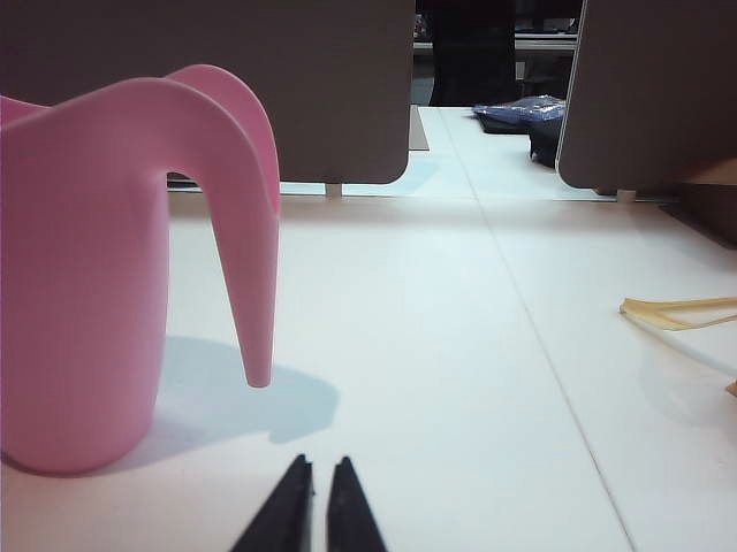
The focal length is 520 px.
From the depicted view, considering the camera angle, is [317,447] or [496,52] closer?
[317,447]

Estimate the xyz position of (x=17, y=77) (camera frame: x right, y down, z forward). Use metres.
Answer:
(-0.450, -0.248, 0.659)

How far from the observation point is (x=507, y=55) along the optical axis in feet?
9.330

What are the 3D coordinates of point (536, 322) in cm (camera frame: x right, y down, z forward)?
(14.0, 4.2, 45.7)

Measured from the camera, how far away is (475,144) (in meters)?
1.032

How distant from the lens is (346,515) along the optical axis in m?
0.084

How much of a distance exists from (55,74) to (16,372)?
21.46 inches

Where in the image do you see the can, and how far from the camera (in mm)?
(80, 289), 244 mm

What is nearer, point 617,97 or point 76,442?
point 76,442

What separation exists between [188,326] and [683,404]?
383mm

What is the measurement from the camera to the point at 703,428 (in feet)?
1.140

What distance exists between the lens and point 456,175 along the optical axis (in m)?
0.844

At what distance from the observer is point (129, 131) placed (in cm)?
21.2

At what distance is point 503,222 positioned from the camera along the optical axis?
664 mm

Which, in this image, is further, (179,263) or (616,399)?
(179,263)

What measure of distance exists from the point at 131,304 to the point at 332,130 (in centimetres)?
47.7

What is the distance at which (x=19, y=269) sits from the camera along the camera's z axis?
227 millimetres

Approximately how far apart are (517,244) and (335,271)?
220mm
